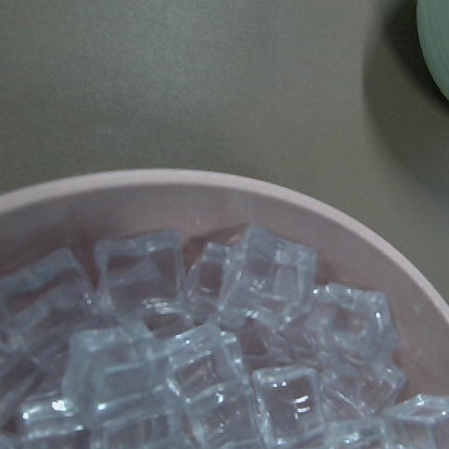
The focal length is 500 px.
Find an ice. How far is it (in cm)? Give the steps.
Position in the image: (301, 428)
Opposite edges: (284, 368), (295, 445)
Apparent span = √((295 − 284)² + (445 − 368)²) = 78 px
Real span ≈ 2.6 cm
Distance from the camera = focal length × real span ÷ apparent span = 500 × 2.6 ÷ 78 = 16.7 cm
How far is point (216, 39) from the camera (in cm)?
23.1
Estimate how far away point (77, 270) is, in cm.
15.1
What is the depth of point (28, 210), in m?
0.14
